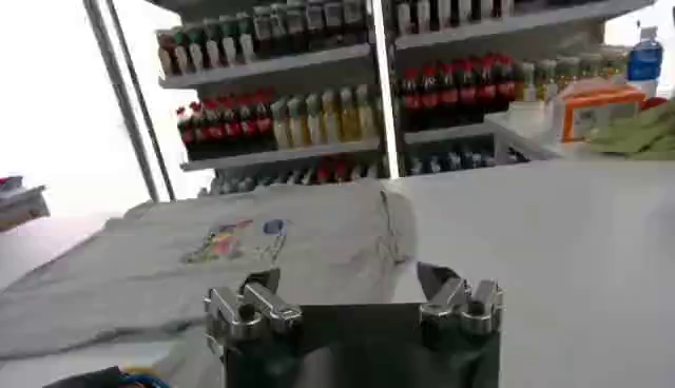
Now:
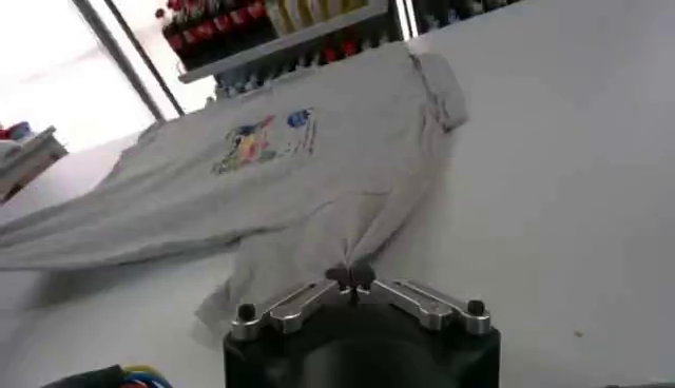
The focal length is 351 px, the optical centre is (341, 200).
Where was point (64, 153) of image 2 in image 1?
[45, 213]
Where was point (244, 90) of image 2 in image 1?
[236, 188]
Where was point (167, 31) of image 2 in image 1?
[182, 126]
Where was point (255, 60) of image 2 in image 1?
[254, 164]
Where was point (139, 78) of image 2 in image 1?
[146, 160]
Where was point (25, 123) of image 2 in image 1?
[20, 178]
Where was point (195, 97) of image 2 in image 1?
[190, 186]
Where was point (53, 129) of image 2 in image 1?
[43, 188]
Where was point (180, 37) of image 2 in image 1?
[192, 133]
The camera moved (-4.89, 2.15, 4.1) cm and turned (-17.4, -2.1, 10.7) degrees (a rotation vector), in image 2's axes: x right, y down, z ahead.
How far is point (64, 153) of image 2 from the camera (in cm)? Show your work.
Same point in image 1: (45, 213)
Lens distortion: small
Corrected for the turn = (45, 213) rotated by (17.4, 2.1, -10.7) degrees = (61, 160)
Parallax in y = 160 - 153 = 7 px, too small to triangulate
Estimated depth ~ 127.5 cm
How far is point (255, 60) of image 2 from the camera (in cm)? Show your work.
Same point in image 1: (254, 164)
Lens distortion: small
Corrected for the turn = (254, 164) rotated by (17.4, 2.1, -10.7) degrees = (246, 68)
Parallax in x = 246 - 255 = -9 px, too small to triangulate
Estimated depth ~ 155.0 cm
